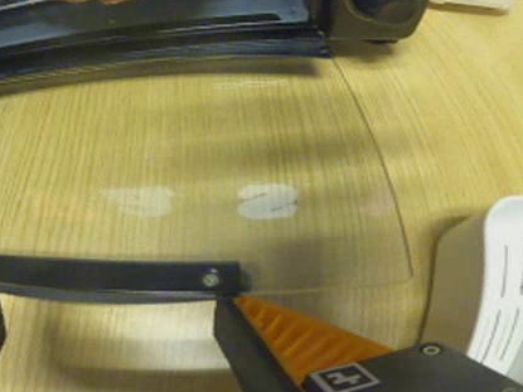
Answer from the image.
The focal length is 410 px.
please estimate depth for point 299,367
Roughly 101 millimetres.

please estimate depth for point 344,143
Roughly 242 millimetres.

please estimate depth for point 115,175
Roughly 238 millimetres.

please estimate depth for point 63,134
Roughly 248 millimetres.

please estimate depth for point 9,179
Roughly 237 millimetres.

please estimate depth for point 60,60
Roughly 232 millimetres.

